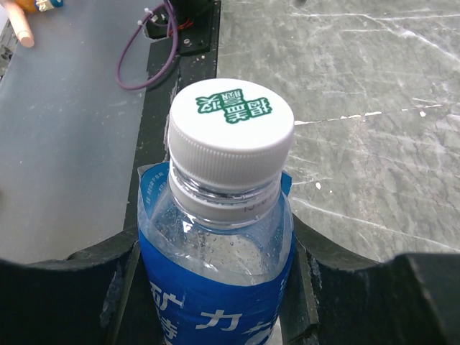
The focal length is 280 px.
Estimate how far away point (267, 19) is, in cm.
44.5
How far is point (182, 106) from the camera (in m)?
0.062
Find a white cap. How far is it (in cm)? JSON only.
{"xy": [231, 134], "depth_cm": 5.8}
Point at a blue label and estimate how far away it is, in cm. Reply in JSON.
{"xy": [198, 308], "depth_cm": 7.9}
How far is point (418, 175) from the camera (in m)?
0.293
